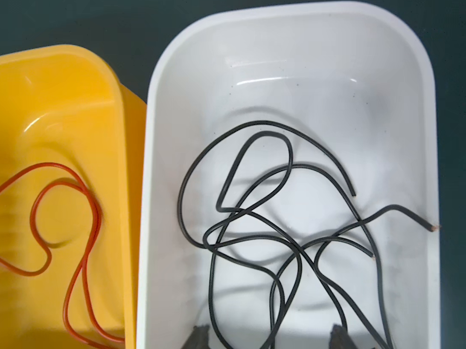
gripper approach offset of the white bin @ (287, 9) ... 14.1 cm
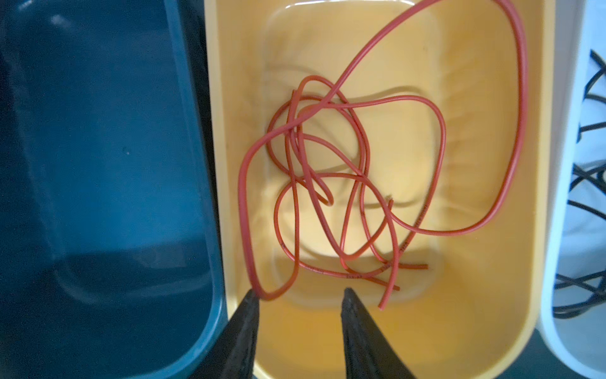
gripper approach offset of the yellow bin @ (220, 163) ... 3.1 cm
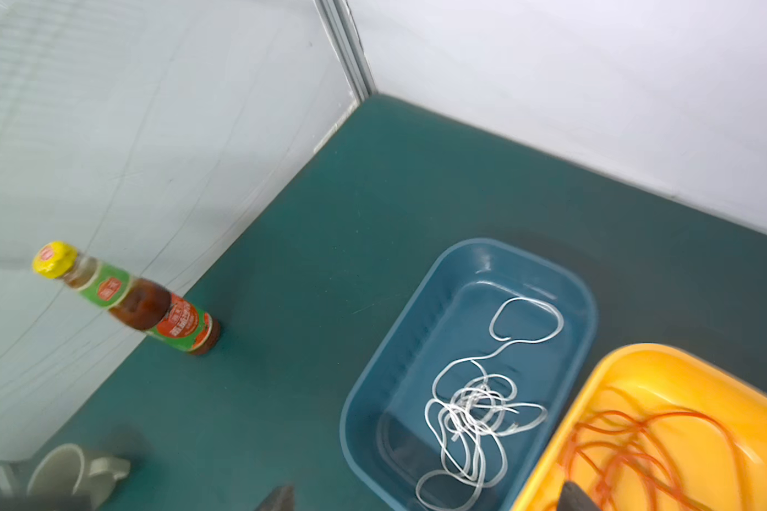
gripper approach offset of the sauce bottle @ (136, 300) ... 28.5 cm
